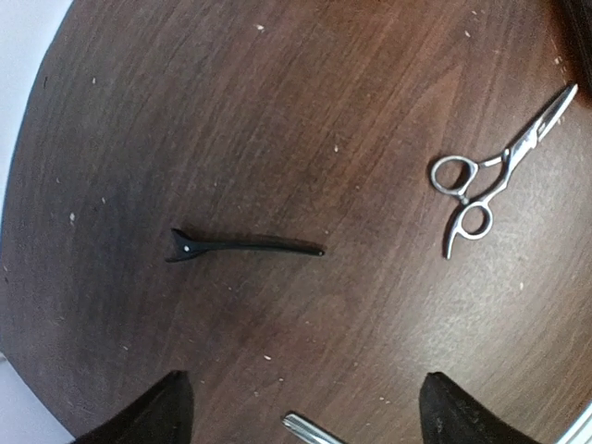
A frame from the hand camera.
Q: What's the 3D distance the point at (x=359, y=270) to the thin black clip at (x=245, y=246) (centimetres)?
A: 8.1 centimetres
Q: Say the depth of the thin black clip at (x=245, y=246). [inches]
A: About 8.6 inches from the camera.
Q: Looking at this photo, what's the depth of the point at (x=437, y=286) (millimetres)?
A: I'd say 194 millimetres.
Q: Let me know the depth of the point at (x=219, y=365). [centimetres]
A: Estimated at 23.7 centimetres.
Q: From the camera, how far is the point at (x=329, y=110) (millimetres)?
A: It's 197 millimetres away.
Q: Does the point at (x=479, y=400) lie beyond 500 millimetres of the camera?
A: No.
